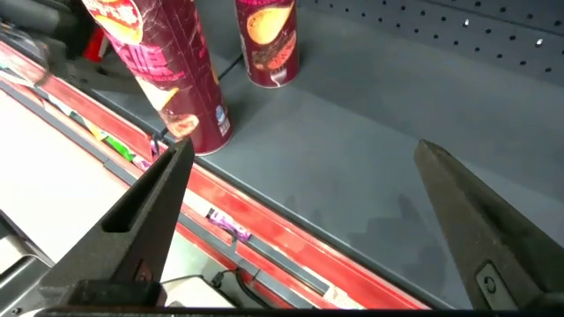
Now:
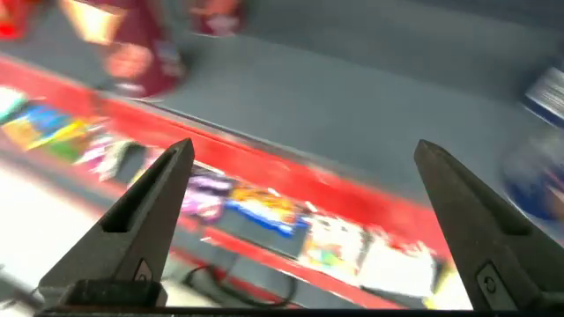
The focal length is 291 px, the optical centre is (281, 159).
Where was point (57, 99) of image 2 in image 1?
[117, 135]
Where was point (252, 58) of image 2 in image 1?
[302, 118]
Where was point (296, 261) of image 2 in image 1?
[320, 294]
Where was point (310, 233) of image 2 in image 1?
hidden
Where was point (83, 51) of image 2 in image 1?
hidden
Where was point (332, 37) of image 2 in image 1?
[390, 102]
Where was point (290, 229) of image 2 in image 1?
hidden
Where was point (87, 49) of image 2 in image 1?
hidden
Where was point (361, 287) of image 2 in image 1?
out of view
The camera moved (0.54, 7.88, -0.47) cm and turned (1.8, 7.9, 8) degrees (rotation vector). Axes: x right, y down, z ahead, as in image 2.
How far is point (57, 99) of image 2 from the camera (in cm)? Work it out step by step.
In image 1: (117, 135)
Lens distortion: small
Without the rotation = (117, 135) rotated by (-1.8, -7.9, -8) degrees = (58, 171)
Disparity in y = 171 - 99 = 72 px
Pixels from centre = 171 - 159 = 12 px
Depth = (focal length * move down - pixels from centre * move ahead) / disparity = (291 * 7.88 - 12 * (-0.47)) / 72 = (2293.08 - (-5.64)) / 72 = 2298.72 / 72 = 31.9 cm
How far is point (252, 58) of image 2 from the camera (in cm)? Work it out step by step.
In image 1: (302, 118)
Lens distortion: small
Without the rotation = (302, 118) rotated by (-1.8, -7.9, -8) degrees = (257, 128)
Disparity in y = 128 - 58 = 70 px
Pixels from centre = 128 - 159 = -31 px
Depth = (focal length * move down - pixels from centre * move ahead) / disparity = (291 * 7.88 - (-31) * (-0.47)) / 70 = (2293.08 - 14.57) / 70 = 2278.51 / 70 = 32.6 cm
